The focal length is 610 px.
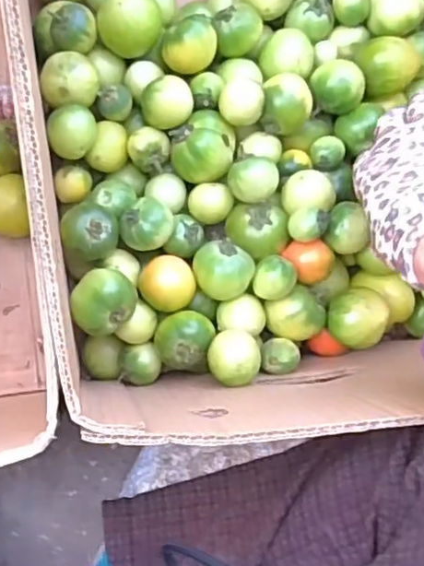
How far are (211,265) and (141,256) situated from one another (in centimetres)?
5.8

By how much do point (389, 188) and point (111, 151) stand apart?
19.9cm

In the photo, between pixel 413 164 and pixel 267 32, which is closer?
pixel 413 164

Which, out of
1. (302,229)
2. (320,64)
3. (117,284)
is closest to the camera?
(117,284)

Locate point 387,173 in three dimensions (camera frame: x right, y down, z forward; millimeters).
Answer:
(101, -64, 391)

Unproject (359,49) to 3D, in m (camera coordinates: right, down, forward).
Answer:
(0.109, -0.179, 0.505)

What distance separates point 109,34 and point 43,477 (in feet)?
1.16

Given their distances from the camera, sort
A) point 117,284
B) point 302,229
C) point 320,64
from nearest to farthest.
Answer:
1. point 117,284
2. point 302,229
3. point 320,64

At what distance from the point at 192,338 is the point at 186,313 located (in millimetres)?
20

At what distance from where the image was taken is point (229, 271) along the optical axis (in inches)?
17.26

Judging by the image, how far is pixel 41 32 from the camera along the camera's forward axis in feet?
1.52

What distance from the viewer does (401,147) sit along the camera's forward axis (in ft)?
1.31

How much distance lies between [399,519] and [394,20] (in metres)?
0.36

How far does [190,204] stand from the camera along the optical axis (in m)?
0.47

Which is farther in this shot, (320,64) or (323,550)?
(320,64)

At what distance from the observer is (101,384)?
1.445 feet

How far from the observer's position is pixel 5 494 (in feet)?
1.55

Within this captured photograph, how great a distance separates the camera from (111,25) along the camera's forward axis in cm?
44.2

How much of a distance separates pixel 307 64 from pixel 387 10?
7.2 centimetres

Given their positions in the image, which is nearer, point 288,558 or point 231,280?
point 288,558

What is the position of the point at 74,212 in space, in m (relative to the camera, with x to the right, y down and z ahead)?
(-0.099, -0.050, 0.425)

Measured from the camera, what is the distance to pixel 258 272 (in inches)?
17.77

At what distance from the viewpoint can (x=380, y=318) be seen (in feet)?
1.51
